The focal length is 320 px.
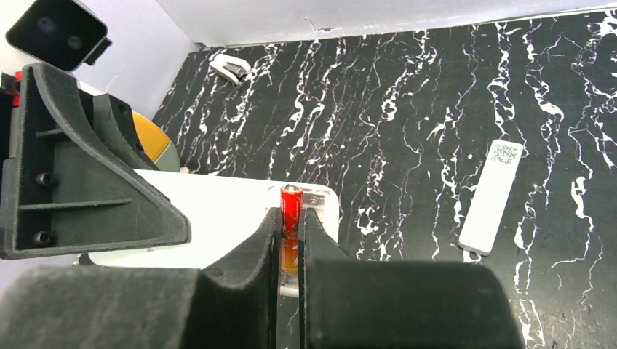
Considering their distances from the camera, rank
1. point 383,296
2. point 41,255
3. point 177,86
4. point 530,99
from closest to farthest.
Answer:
point 383,296 → point 41,255 → point 530,99 → point 177,86

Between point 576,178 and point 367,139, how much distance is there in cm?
27.1

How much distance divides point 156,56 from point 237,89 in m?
0.256

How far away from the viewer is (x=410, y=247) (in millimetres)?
408

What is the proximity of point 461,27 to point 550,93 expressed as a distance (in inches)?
7.56

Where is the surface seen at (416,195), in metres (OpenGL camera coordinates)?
(0.148, -0.025, -0.435)

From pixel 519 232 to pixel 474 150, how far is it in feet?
0.403

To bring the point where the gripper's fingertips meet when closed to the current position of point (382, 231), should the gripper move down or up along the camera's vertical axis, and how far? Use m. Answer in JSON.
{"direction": "down", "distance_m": 0.056}

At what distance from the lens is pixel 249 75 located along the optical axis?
27.31 inches

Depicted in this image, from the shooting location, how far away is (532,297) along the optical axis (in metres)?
0.338

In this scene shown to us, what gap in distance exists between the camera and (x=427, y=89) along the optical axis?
1.662ft

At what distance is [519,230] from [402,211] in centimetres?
13.7

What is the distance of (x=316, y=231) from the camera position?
4.30 inches

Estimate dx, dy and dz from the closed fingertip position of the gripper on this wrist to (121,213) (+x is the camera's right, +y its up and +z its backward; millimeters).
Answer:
(-86, 0, -7)

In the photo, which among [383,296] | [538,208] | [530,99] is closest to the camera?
[383,296]

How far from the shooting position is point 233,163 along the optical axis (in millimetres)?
592

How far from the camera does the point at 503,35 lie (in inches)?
19.61

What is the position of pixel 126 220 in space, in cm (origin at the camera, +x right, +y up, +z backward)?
(-9.0, -2.1, -15.5)

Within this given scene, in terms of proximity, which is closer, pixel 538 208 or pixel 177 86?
pixel 538 208

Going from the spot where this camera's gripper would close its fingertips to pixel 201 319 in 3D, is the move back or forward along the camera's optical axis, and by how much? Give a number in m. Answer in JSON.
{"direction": "back", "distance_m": 0.112}

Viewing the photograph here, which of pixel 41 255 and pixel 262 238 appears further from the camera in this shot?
pixel 41 255

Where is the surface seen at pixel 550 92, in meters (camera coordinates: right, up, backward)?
(0.332, 0.117, -0.430)

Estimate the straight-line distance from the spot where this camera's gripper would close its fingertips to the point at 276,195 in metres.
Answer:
0.013

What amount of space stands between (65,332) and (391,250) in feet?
1.364

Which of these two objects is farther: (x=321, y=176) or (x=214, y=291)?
(x=321, y=176)

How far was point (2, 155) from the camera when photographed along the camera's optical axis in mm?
155

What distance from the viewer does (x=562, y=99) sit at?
16.54 inches
